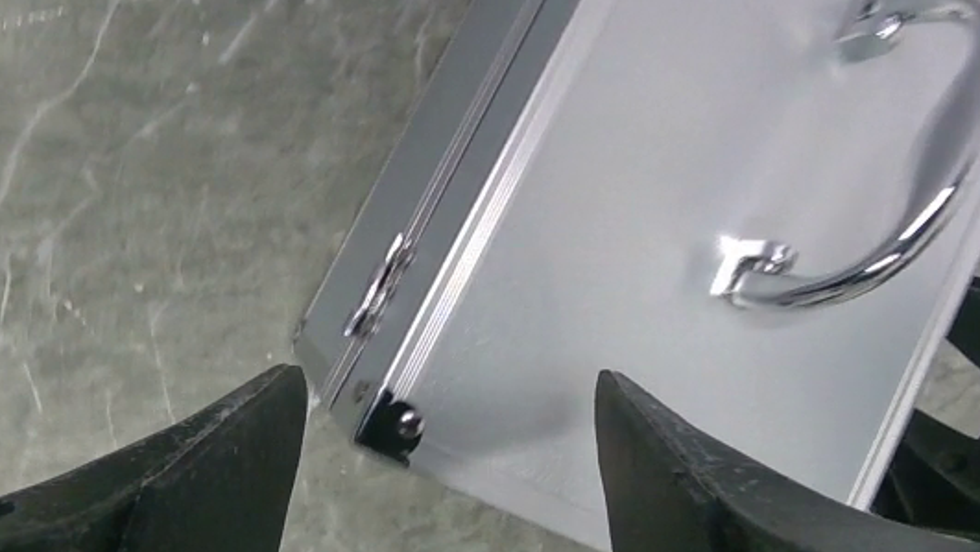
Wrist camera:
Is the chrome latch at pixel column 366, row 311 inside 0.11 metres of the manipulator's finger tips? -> yes
